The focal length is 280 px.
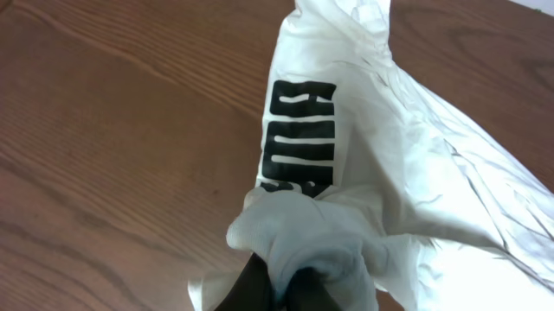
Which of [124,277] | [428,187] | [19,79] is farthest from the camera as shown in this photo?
[19,79]

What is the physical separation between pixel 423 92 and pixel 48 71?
1.662 feet

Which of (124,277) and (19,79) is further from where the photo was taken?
(19,79)

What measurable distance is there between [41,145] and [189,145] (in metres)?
0.186

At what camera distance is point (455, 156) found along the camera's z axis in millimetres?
344

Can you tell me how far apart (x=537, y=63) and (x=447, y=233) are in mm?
289

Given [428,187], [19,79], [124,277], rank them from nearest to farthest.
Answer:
[124,277] → [428,187] → [19,79]

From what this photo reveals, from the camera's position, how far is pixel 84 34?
15.61 inches

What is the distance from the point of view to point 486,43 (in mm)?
402

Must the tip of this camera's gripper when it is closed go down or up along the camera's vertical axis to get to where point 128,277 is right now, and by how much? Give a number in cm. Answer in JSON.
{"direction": "down", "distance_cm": 10.0}

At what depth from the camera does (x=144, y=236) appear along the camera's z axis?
0.318m

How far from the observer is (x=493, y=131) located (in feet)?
1.189

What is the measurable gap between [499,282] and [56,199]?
510mm

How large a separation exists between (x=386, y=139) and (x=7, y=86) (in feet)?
1.638

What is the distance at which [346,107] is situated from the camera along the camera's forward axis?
355 mm

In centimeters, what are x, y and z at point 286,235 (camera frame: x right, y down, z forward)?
(0.3, 2.5, 8.8)

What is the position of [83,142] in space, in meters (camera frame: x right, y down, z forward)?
(-0.245, -0.017, 0.349)

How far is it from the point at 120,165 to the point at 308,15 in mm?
316

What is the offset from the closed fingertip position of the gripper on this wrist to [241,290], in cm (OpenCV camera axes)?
(-0.7, -0.4, -3.4)

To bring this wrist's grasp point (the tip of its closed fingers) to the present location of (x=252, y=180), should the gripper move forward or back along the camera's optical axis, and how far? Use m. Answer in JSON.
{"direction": "forward", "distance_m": 0.243}

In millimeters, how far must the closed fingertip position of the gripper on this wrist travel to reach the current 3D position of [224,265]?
240

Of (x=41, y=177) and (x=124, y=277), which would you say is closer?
(x=124, y=277)

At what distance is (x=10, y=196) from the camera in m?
0.329

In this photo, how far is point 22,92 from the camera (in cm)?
36.9

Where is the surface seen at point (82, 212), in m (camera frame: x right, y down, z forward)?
(-0.228, 0.066, 0.324)

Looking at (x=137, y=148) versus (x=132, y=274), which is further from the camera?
(x=137, y=148)

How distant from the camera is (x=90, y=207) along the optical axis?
326 millimetres
